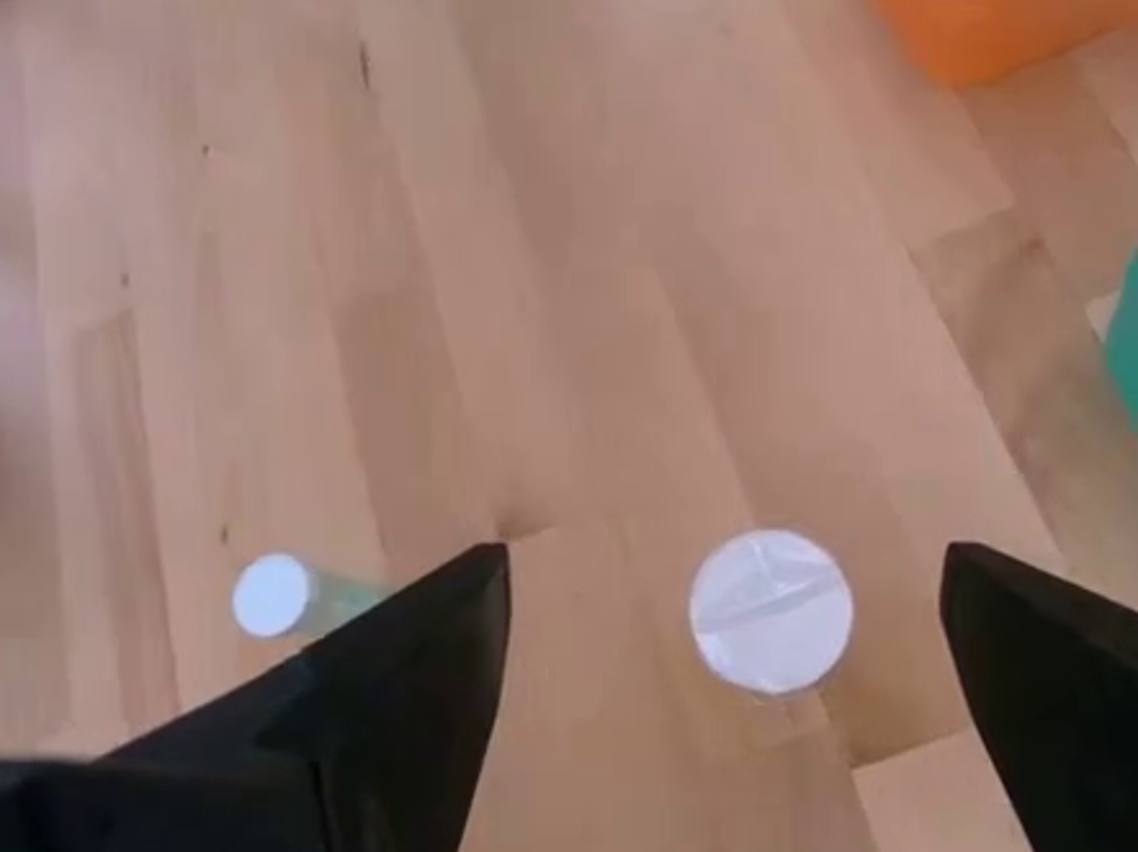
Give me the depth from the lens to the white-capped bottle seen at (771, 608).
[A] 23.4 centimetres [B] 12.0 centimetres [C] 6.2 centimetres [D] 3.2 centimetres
[A]

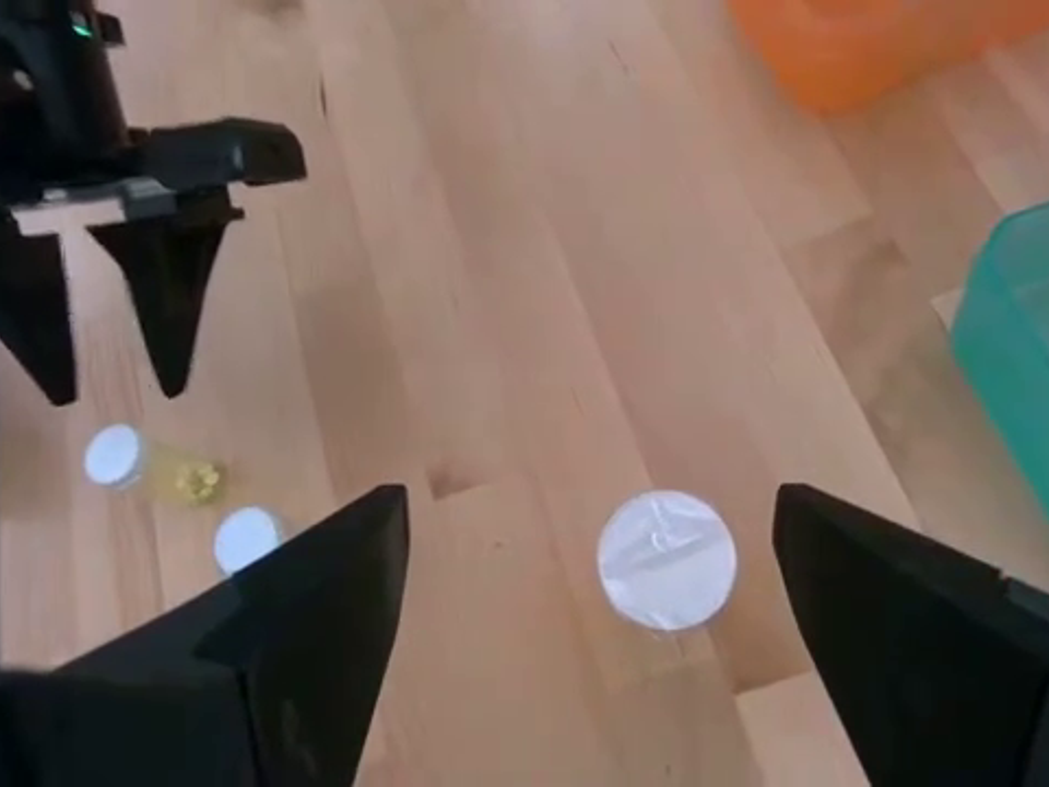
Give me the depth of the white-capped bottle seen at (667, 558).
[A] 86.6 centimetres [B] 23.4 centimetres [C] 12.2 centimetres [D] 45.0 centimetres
[B]

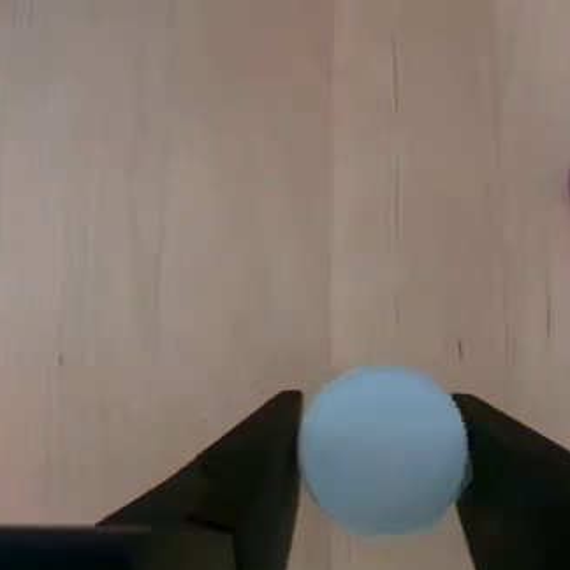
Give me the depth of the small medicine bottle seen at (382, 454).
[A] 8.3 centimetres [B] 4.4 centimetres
[A]

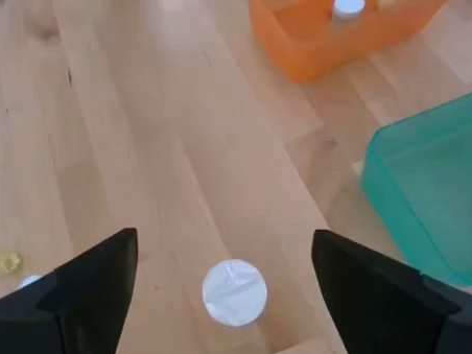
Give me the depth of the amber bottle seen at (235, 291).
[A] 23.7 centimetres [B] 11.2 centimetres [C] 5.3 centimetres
[A]

